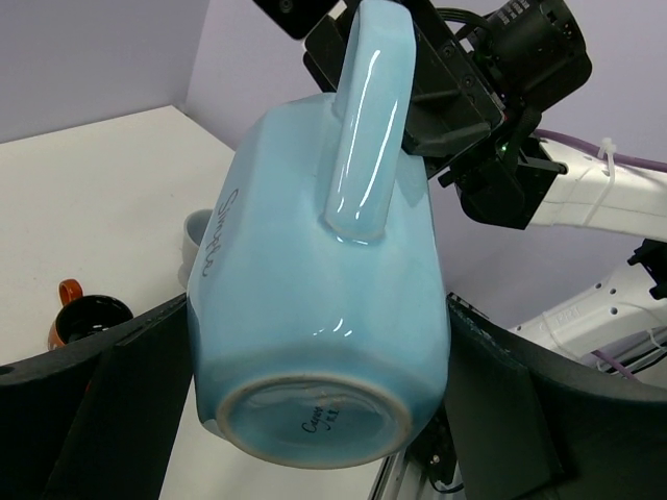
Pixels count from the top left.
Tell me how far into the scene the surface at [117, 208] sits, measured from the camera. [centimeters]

60.5 cm.

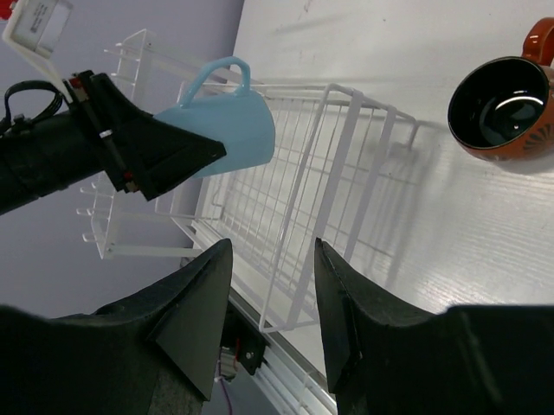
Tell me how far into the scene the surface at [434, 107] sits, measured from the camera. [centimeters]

36.8 cm.

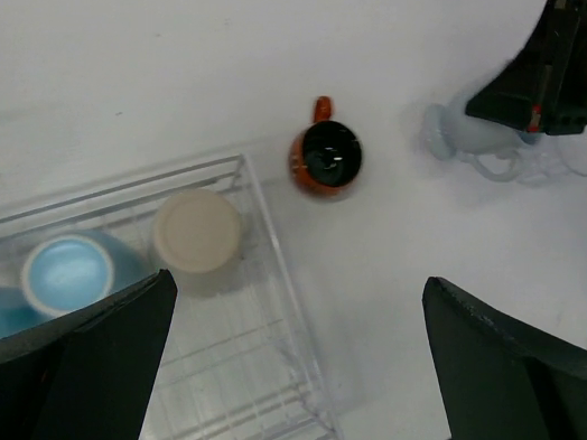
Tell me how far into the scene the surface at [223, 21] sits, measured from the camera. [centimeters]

53.1 cm.

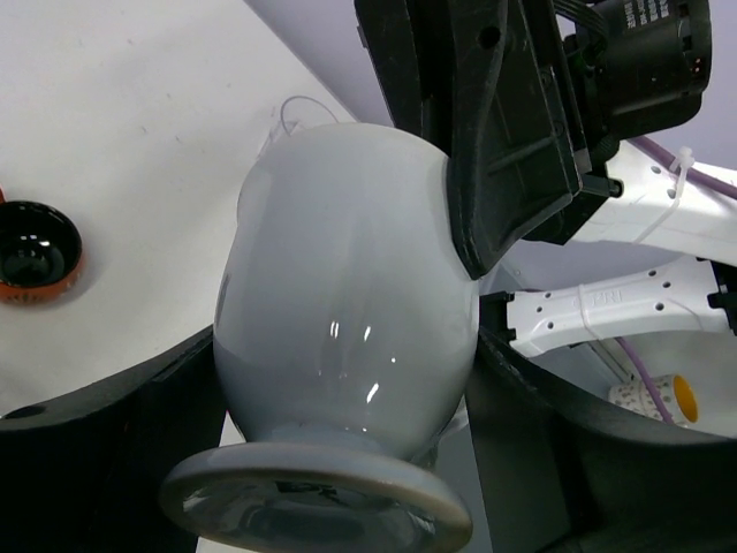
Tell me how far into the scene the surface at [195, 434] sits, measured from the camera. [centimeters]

11.2 cm.

